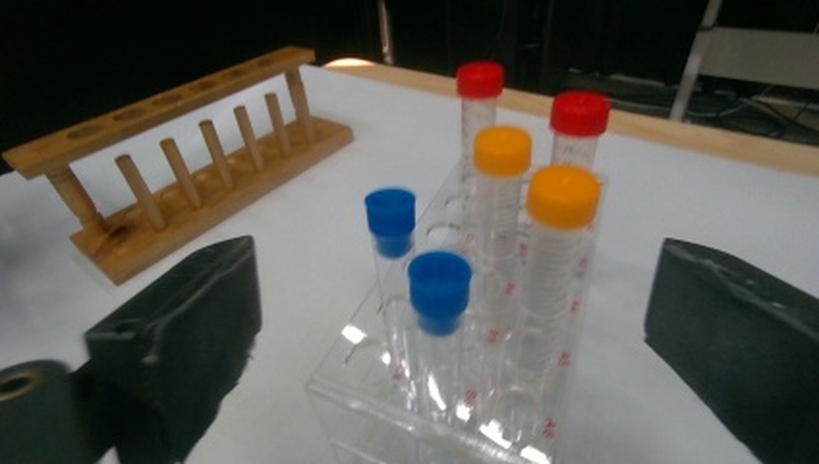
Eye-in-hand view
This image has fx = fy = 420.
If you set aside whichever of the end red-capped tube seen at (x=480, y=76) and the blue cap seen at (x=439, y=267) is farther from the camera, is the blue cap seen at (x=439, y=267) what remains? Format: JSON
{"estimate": "yes"}

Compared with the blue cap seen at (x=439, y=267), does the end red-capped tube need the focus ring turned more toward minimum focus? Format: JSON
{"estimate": "no"}

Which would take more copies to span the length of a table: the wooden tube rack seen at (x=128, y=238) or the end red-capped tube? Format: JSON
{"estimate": "the end red-capped tube"}

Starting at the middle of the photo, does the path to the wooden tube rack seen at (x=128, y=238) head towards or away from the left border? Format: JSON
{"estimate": "towards"}

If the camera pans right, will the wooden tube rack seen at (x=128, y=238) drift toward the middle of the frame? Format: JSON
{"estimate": "no"}

